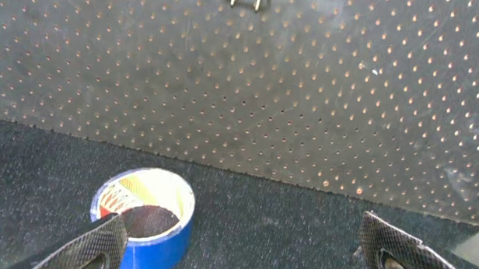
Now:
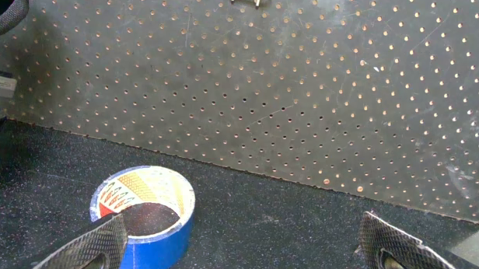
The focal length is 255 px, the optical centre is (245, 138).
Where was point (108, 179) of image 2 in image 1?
[108, 182]
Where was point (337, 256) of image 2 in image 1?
[336, 259]
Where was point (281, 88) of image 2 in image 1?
[280, 91]
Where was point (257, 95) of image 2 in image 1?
[257, 98]
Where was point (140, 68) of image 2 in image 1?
[140, 71]
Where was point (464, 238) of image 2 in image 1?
[463, 240]
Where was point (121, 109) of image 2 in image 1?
[122, 111]
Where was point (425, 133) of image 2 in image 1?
[424, 135]
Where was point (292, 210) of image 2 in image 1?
[292, 212]
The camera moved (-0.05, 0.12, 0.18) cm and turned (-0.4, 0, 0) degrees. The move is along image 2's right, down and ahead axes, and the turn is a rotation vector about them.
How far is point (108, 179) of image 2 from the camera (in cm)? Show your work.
Same point in image 1: (108, 182)
Lens distortion: small
Corrected for the turn = (108, 182) rotated by (0.4, 0, 0) degrees = (108, 180)
Shift in y = 180 - 179 = 1 px, too small to triangulate
Depth by eye ≈ 24.0 cm
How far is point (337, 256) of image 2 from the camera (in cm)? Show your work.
Same point in image 1: (336, 259)
Lens distortion: small
Corrected for the turn = (336, 259) rotated by (0.4, 0, 0) degrees = (336, 257)
Shift in x = 336 - 337 = -1 px, too small to triangulate
Depth by eye ≈ 29.2 cm
